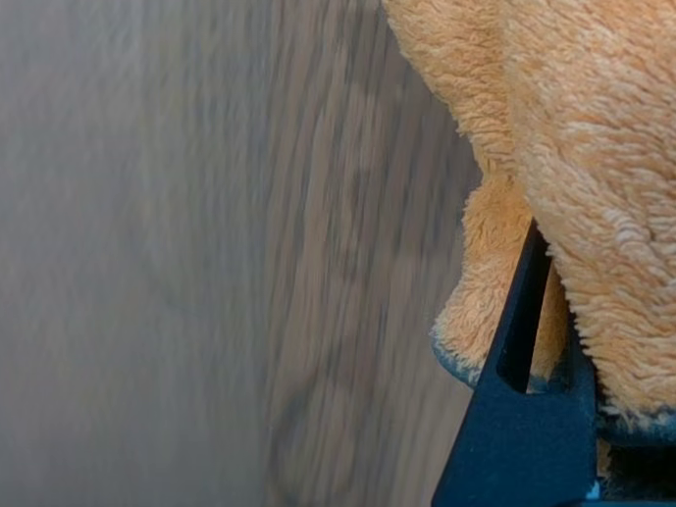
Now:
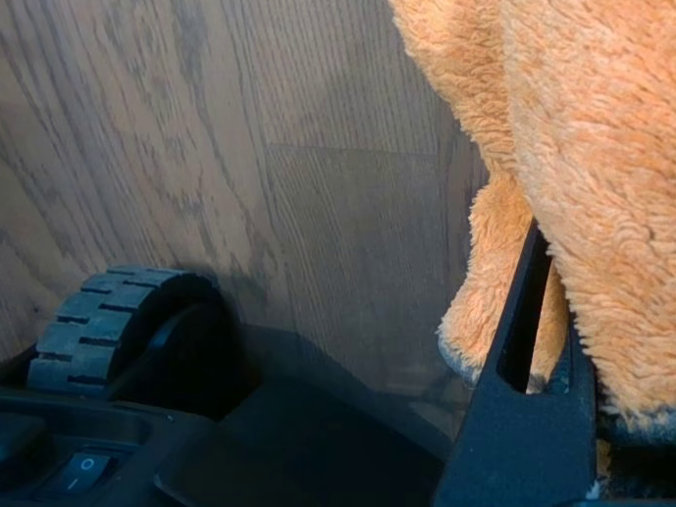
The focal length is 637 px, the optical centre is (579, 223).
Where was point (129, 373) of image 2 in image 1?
out of view
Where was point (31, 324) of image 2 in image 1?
out of view
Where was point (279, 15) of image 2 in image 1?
out of view
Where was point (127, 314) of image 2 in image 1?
out of view
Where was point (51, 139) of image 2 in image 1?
out of view
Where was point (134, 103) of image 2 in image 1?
out of view
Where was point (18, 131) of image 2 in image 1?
out of view
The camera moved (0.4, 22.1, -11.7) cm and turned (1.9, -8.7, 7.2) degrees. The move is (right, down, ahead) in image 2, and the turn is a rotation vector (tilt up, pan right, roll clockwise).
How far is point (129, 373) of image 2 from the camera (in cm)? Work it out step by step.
Same point in image 1: out of view, so can't triangulate
Depth ≈ 38.1 cm
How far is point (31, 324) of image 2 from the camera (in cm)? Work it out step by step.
Same point in image 1: out of view, so can't triangulate
Depth ≈ 51.3 cm
